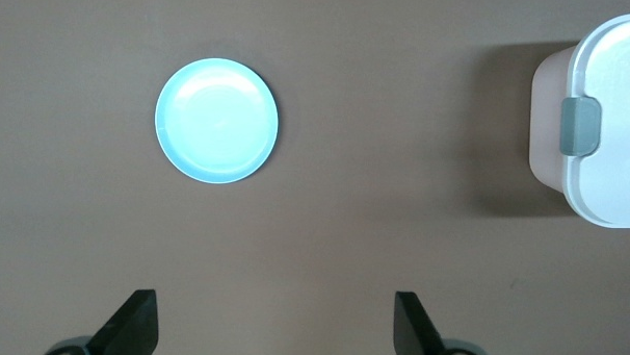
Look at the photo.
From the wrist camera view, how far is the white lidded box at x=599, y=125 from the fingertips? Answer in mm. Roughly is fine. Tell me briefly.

Distance from the fingertips to the white lidded box: 446mm.

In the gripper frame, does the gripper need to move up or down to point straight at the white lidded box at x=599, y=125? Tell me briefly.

It's up.

